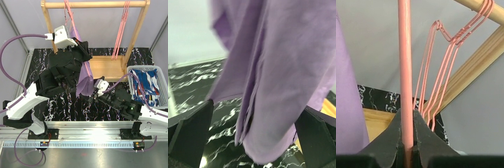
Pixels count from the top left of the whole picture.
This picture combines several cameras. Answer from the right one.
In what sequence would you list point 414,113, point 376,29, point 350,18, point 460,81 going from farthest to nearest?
point 376,29 > point 350,18 > point 460,81 > point 414,113

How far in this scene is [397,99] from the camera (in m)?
0.979

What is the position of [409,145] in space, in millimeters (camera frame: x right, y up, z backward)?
(-4, -24, -91)

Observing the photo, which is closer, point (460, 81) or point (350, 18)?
point (460, 81)

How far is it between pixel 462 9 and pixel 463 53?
0.659 ft

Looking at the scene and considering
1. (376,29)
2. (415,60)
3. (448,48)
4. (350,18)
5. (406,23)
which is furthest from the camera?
(415,60)

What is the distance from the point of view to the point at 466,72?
1.783 ft

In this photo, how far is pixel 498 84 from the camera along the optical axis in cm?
88.5

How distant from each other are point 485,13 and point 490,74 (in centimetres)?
54.6

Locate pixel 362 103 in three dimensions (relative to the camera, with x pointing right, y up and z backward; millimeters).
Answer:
(-213, -71, -861)

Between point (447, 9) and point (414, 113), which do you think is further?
point (447, 9)

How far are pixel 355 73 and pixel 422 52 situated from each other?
26.1 cm

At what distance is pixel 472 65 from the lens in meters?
0.532

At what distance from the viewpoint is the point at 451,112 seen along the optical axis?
105.8 cm

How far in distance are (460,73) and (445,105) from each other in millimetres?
98

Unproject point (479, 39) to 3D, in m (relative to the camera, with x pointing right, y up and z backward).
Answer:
(0.219, 0.162, -0.862)

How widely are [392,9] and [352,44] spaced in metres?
0.177

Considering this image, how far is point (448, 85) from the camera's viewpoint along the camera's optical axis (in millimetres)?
587

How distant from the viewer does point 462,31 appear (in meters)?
0.437

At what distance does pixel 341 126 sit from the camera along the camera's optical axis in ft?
0.508

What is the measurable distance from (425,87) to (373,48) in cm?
32.2

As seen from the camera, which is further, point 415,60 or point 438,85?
point 415,60

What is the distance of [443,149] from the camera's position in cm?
8.5
